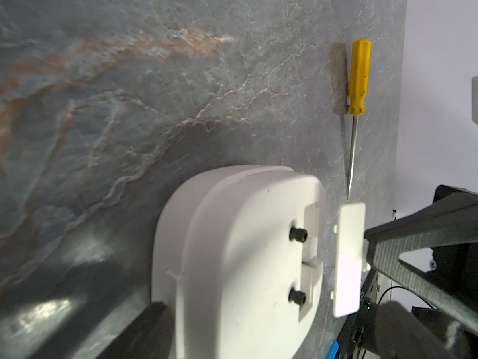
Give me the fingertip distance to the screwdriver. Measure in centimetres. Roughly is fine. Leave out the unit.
24
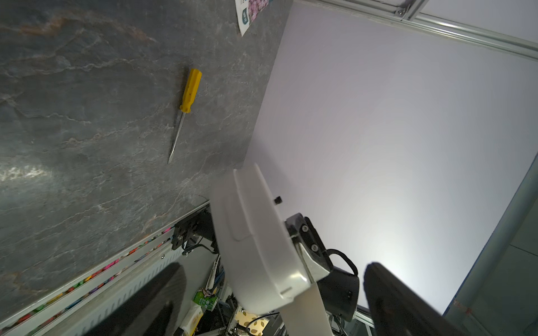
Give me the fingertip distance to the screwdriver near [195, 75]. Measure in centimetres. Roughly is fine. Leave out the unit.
31
